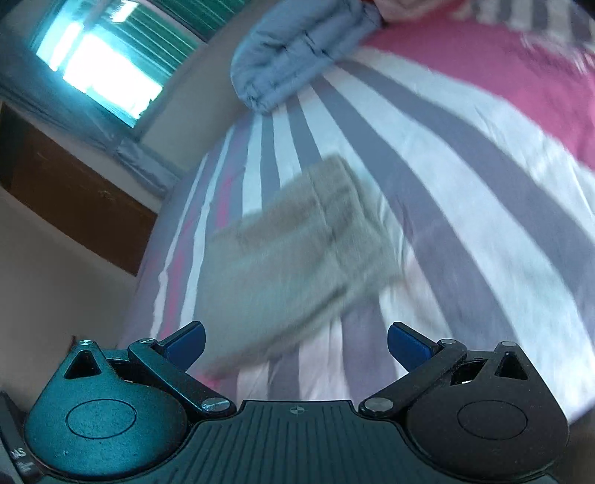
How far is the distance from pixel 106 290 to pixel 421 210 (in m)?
2.681

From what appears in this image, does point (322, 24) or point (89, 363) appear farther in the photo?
point (322, 24)

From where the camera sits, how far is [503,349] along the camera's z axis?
0.072 metres

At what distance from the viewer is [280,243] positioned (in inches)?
15.09

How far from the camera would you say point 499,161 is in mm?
216

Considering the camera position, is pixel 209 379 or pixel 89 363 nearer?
pixel 89 363

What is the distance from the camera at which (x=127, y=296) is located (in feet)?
7.407

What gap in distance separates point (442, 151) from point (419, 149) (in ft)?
0.111

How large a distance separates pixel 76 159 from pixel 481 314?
2.343 meters

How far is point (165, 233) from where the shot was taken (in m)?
0.992

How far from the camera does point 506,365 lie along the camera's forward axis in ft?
0.221

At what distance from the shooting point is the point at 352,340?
241 millimetres

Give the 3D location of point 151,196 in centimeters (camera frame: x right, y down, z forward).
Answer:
(-113.3, -47.2, 182.6)

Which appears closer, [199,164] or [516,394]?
[516,394]

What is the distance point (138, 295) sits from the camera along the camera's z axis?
85.8cm

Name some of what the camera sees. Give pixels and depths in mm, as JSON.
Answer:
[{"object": "pants", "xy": [294, 257], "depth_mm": 352}]

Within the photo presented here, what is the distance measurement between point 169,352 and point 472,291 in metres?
0.214

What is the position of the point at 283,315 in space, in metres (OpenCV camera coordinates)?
(-0.021, 0.066, 0.315)
